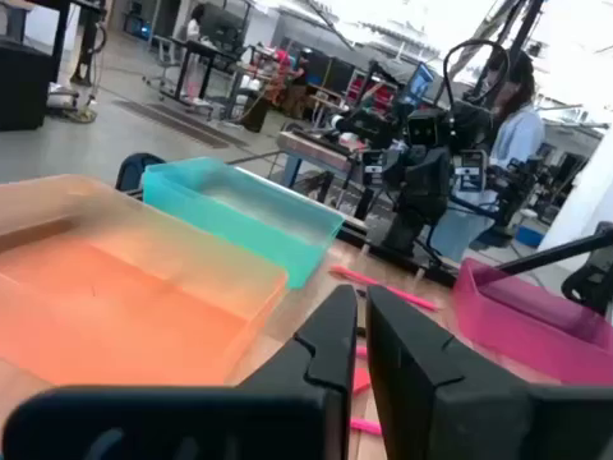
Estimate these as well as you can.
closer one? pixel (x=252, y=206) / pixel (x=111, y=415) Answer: pixel (x=111, y=415)
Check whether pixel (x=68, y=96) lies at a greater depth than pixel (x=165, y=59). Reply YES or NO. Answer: NO
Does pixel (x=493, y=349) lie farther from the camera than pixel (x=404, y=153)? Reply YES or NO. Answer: NO
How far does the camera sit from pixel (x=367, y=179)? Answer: 73.0 cm
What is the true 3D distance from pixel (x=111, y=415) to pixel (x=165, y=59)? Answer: 545.8 cm
